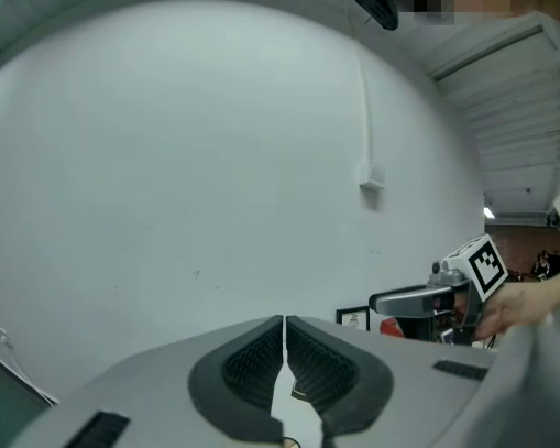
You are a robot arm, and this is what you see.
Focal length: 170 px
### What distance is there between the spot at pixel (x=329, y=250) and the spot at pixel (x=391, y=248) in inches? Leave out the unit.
11.7

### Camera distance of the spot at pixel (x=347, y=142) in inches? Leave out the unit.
21.2

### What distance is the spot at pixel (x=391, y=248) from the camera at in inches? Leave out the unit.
23.0

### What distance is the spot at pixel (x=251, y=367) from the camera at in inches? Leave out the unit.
2.5

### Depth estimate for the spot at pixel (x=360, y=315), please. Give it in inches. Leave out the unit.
20.4

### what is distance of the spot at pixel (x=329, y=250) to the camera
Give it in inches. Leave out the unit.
19.9

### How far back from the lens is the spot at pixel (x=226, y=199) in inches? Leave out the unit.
16.7

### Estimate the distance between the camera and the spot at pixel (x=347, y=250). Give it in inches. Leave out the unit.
20.6

